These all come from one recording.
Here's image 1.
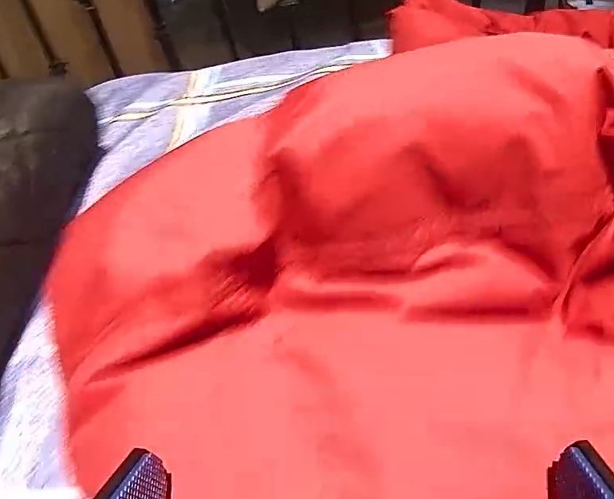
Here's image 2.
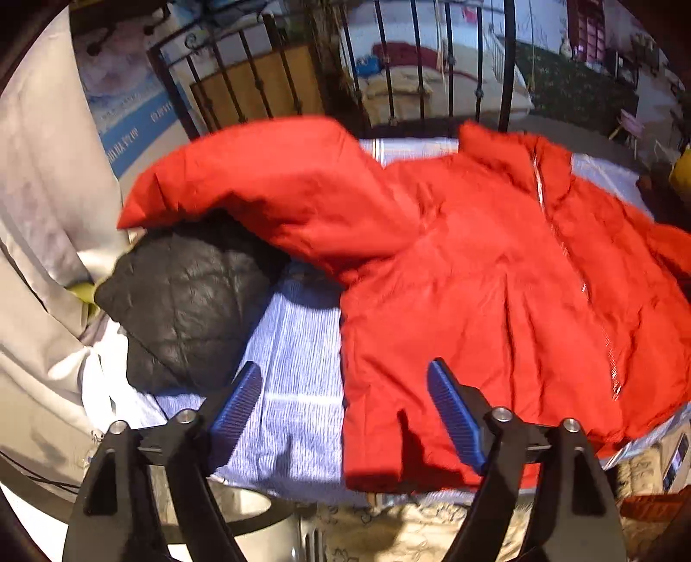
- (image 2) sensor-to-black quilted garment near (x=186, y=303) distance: 23.3 cm
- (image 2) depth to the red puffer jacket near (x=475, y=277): 22.7 cm
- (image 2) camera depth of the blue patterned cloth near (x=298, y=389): 25.2 cm
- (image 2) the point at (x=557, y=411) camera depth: 14.5 cm
